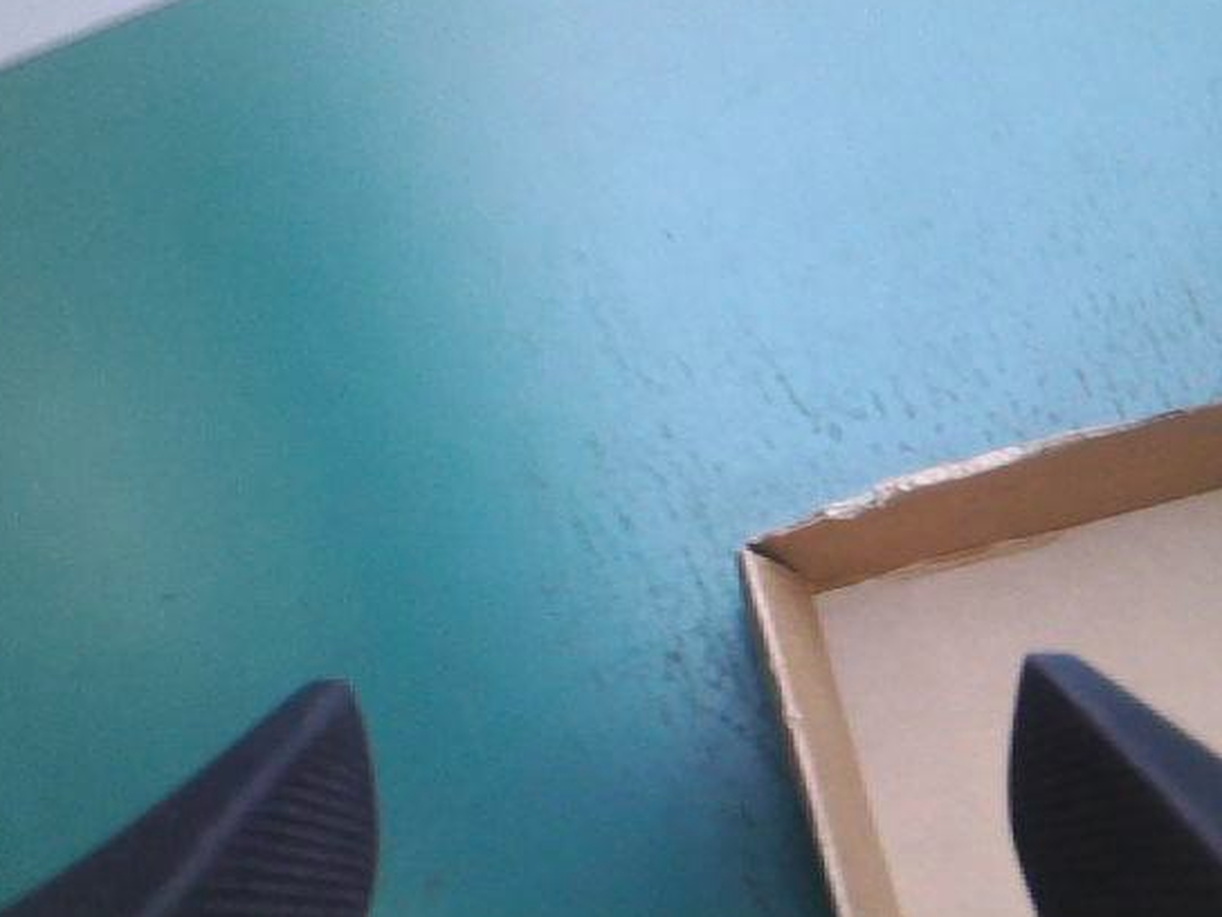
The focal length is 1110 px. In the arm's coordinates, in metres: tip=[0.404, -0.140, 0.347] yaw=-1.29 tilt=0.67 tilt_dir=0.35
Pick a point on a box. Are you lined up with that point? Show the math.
Box: pixel (1211, 551)
Where the gripper would land if lowered straight down: (734, 789)
Offset right in the picture ≈ 0.160 m
Offset up in the picture ≈ 0.071 m
Picture right, in the arm's axes = (cos(yaw), sin(yaw)) = (cos(-1.29), sin(-1.29)) = (0.277, -0.961)
Picture up, in the arm's axes = (-sin(yaw), cos(yaw)) = (0.961, 0.277)
Move = offset right × picture right + offset up × picture up = 0.160 × (0.277, -0.961) + 0.071 × (0.961, 0.277) = (0.113, -0.134) m
Target = tip + move = (0.404, -0.140) + (0.113, -0.134) = (0.517, -0.274) m
Length of the move = √(0.113² + (-0.134)²) = 0.175 m
Lined up (within 0.02 m)? 0.175 ≥ 0.02, so no
